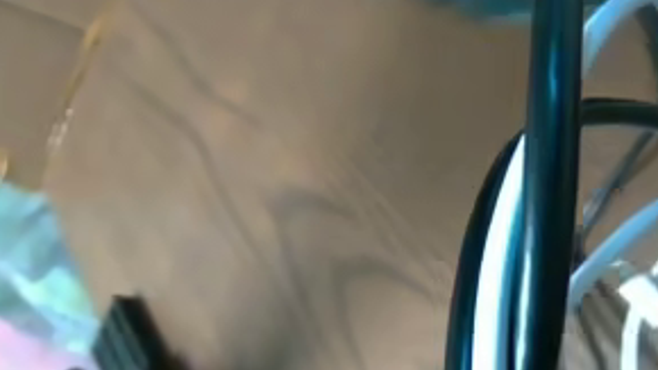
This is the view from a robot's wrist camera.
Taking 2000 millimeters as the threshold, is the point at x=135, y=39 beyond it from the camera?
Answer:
No
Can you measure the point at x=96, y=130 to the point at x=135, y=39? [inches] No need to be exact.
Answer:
Around 4 inches.
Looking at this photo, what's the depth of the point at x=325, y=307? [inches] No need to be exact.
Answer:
Somewhere near 19 inches.
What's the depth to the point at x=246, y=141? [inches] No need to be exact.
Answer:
About 24 inches from the camera.
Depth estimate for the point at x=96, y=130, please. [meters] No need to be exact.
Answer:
0.88 meters.
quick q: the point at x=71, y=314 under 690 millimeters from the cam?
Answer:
No
